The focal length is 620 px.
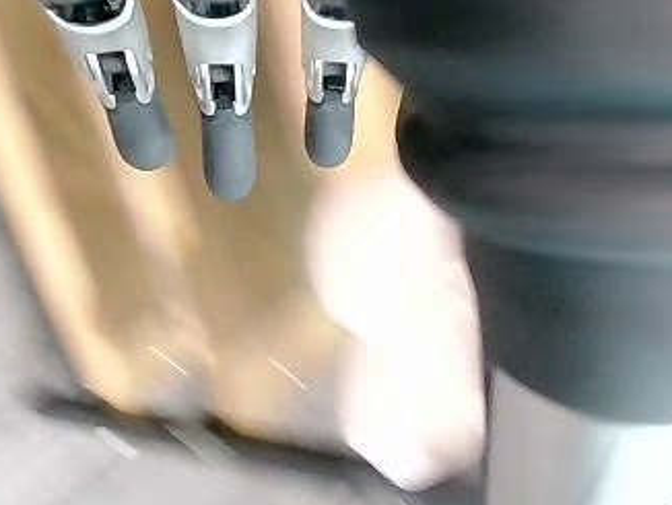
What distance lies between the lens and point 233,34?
0.132 metres

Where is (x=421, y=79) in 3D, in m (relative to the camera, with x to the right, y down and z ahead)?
(0.008, -0.016, 0.058)

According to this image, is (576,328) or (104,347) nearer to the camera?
(576,328)

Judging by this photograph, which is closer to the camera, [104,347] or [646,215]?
[646,215]

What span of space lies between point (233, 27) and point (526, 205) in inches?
3.68

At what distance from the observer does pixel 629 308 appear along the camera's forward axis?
2.24 inches

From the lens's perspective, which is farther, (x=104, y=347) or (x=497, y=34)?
(x=104, y=347)

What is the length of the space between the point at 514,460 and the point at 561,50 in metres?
0.049

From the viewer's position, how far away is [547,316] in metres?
0.062

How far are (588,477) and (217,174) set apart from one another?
143mm

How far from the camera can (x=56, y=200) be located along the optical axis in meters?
0.547

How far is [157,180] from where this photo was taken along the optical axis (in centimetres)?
43.6

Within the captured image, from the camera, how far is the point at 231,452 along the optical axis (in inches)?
17.94

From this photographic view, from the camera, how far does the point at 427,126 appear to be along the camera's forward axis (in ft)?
0.209

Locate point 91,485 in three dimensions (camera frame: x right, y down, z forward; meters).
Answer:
(-0.280, 0.266, 0.687)

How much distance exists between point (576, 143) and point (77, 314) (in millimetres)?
589

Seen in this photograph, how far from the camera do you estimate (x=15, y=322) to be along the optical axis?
615 millimetres

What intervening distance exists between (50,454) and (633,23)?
2.366 feet

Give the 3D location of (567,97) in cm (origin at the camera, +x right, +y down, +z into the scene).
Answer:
(1.8, -1.2, 5.1)

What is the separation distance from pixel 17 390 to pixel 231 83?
0.580 metres

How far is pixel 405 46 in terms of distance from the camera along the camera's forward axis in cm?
5.7
